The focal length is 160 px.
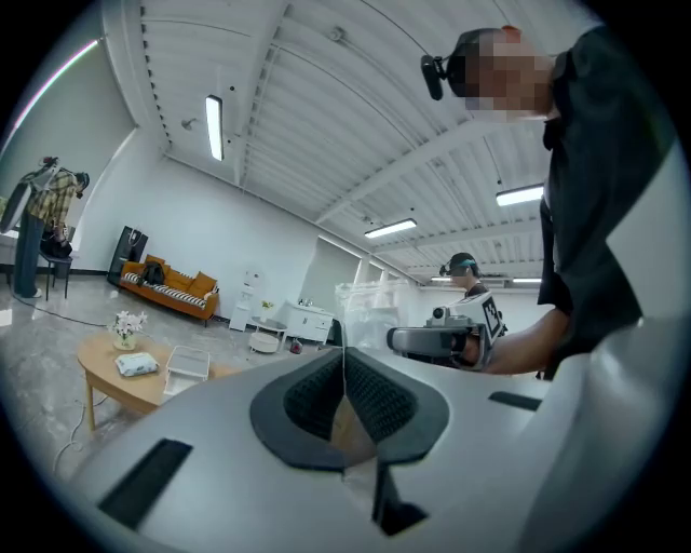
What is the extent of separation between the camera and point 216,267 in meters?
2.946

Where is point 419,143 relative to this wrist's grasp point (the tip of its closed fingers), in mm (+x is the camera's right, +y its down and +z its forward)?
(898, -1591, 1447)

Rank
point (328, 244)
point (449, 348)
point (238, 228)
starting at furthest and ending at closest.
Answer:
point (328, 244), point (238, 228), point (449, 348)

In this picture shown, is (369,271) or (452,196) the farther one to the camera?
(369,271)

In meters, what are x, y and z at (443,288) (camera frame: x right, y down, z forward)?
(3.657, 0.683, 5.442)

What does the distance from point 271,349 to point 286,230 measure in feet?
8.983

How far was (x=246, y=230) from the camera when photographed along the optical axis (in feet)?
10.927

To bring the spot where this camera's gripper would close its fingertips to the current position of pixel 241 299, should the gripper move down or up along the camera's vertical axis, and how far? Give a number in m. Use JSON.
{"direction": "down", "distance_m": 0.540}

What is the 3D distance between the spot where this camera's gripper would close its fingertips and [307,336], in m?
3.791

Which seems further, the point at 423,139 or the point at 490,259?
the point at 490,259

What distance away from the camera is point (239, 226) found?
323.2 centimetres

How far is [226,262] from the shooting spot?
3067 millimetres

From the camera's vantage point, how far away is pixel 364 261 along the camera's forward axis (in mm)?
5256

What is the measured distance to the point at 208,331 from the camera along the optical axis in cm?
220.7

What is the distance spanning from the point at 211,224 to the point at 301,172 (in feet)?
7.473

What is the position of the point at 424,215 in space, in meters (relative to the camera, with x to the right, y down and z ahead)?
(1.571, -1.075, 2.889)

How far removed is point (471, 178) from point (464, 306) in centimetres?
256.2

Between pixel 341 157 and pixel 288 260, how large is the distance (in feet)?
8.618

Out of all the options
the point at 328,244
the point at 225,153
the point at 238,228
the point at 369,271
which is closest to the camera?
the point at 225,153

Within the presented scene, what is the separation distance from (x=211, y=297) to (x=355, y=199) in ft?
10.520

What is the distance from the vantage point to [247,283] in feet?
10.140

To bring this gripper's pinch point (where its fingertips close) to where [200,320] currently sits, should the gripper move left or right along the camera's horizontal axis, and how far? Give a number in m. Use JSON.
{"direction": "left", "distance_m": 2.757}

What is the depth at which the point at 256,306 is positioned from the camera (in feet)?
11.078

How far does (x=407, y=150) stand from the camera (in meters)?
1.723

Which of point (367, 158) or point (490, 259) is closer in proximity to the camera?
point (367, 158)

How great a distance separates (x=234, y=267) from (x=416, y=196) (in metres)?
3.865

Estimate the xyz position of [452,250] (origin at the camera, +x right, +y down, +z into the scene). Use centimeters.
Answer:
(282.4, -53.2, 374.7)
